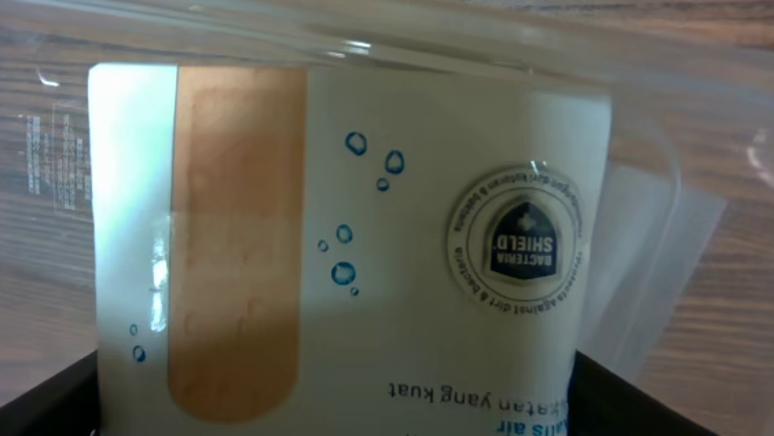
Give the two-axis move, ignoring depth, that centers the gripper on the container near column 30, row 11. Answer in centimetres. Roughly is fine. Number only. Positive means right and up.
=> -12, 6
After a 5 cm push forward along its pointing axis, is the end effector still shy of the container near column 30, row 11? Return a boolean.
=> true
